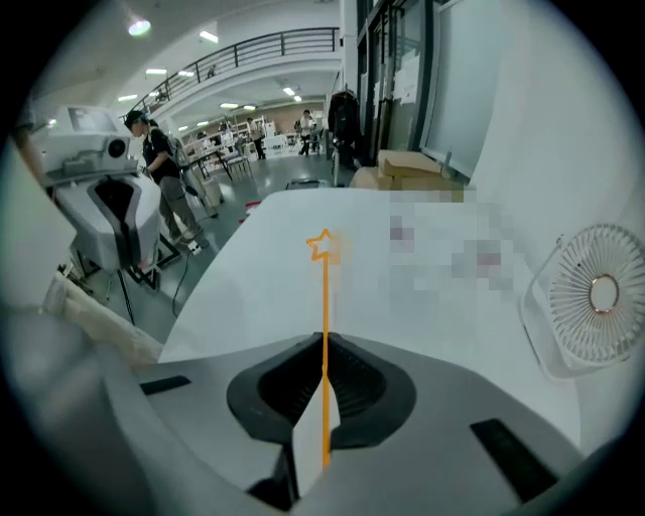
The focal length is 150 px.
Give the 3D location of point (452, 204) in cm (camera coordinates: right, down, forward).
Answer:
(34.4, -15.3, 33.0)

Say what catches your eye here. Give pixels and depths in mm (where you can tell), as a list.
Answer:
- small white fan (590, 296)
- orange star stick (324, 292): 166 mm

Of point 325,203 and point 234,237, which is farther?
point 325,203

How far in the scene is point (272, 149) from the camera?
3.648m

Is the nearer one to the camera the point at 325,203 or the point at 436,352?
the point at 436,352

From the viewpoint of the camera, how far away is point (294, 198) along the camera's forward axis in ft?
1.096

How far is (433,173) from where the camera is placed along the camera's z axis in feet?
1.257

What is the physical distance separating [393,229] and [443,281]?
4.61 inches

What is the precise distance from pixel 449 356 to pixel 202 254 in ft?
6.116

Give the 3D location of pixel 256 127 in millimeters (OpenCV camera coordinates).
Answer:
(-1910, -3687, 3219)

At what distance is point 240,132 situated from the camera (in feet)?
10.485

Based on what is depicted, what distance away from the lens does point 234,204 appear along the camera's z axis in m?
2.009

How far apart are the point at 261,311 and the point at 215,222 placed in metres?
2.160

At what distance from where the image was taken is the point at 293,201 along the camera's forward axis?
322mm

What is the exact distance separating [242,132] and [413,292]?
5334 millimetres

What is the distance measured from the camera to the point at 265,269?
0.625 feet

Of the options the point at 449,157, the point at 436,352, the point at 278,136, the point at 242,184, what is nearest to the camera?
the point at 436,352

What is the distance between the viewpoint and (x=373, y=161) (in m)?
2.053
